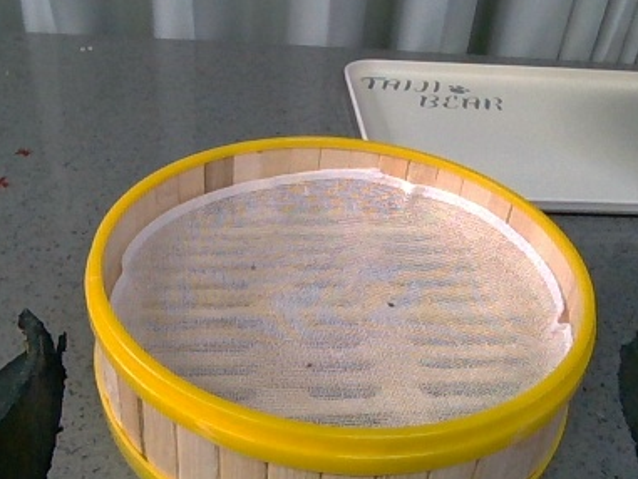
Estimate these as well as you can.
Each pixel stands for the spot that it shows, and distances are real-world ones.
* **straight-line distance the spot at pixel column 288, row 236 to the spot at pixel column 42, row 253:** 14.7 centimetres
* **the spot at pixel column 288, row 236 distance to camera:** 36.8 centimetres
* **the spot at pixel column 42, row 253 z-depth:** 38.3 centimetres
